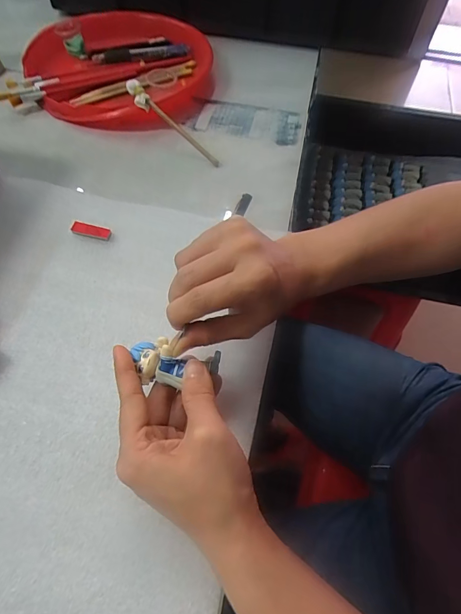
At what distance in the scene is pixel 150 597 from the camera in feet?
0.701

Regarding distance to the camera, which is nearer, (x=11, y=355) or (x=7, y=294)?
(x=11, y=355)

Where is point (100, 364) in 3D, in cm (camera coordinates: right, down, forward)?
(-10.2, 4.5, 29.0)

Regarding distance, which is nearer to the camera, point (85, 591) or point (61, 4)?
point (85, 591)

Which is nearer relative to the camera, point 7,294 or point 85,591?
point 85,591

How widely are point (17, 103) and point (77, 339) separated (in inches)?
13.96

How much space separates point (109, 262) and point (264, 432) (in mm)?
596

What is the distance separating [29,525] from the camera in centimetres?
23.1

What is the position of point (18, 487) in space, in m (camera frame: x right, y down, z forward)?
(-0.139, 0.118, 0.242)

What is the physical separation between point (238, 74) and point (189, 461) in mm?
561

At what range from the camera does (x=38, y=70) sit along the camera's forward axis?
531 mm

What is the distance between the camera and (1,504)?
0.236 m

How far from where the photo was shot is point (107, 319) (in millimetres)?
312

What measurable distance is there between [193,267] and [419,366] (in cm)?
39.4

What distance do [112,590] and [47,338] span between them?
18.3 centimetres

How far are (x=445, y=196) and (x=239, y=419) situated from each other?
0.797ft

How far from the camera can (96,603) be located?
212 mm

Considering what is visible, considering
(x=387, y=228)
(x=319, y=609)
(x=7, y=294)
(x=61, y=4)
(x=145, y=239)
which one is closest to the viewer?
(x=319, y=609)

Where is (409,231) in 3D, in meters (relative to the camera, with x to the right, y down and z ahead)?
(0.138, -0.059, 0.286)

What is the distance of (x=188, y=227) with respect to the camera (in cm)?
36.8

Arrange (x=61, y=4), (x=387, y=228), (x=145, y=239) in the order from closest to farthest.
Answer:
1. (x=387, y=228)
2. (x=145, y=239)
3. (x=61, y=4)

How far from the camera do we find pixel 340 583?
1.199 feet

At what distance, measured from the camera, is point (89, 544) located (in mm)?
226
